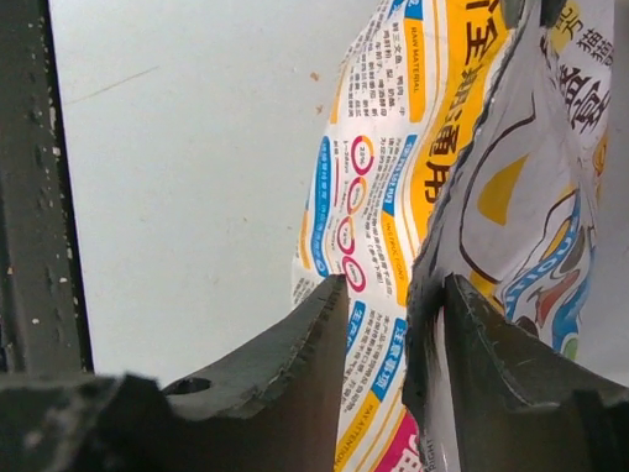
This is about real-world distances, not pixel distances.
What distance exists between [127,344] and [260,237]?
0.13 meters

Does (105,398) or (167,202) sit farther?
(167,202)

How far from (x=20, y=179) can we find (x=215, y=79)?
0.16 meters

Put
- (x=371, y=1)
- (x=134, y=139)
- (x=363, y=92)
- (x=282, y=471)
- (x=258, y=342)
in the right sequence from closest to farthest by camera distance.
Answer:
(x=282, y=471)
(x=258, y=342)
(x=363, y=92)
(x=371, y=1)
(x=134, y=139)

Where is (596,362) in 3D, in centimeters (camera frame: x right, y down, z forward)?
(23.0, 10.5, 40.8)

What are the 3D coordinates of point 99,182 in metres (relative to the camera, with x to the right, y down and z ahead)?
(-0.158, -0.041, 0.425)

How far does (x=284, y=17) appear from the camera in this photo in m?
0.40

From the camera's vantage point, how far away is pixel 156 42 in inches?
16.02

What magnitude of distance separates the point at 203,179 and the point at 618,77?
328mm

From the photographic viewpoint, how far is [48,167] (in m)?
0.42

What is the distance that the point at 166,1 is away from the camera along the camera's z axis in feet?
1.32

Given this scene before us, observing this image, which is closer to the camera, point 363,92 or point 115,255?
point 363,92

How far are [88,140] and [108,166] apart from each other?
0.077ft

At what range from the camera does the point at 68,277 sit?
1.427 feet

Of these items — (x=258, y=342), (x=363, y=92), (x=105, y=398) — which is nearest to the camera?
(x=105, y=398)

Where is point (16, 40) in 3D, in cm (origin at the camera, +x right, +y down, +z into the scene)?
(-21.1, -14.1, 41.4)

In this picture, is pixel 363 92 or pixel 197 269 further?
pixel 197 269

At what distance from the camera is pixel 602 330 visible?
0.40 meters

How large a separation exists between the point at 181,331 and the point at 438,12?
32.5cm

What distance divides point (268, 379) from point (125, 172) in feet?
1.23

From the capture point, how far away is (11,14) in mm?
412

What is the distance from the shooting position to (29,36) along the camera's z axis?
0.41 metres

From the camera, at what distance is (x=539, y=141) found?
0.16 meters
